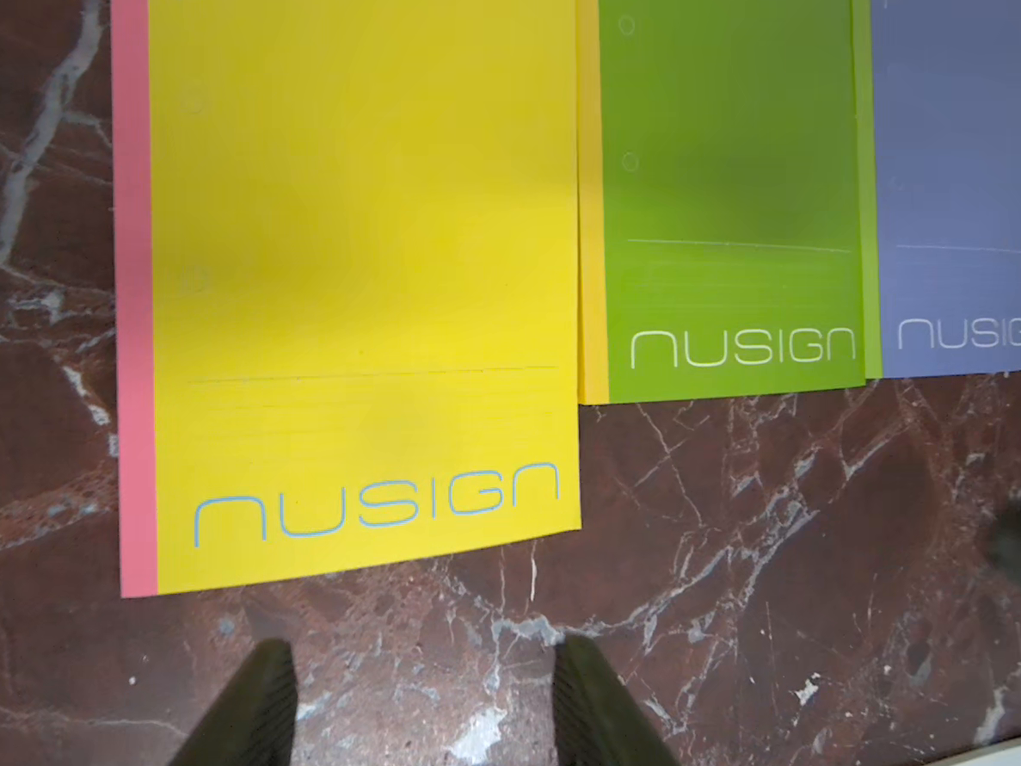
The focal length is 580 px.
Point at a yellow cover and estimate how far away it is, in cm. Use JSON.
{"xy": [362, 27], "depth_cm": 18.3}
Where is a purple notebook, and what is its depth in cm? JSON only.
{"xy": [953, 52], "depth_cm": 27.9}
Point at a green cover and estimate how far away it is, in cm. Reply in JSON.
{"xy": [734, 300], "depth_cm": 22.7}
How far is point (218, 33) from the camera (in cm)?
16.9
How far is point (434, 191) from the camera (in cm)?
19.1
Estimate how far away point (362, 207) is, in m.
0.183
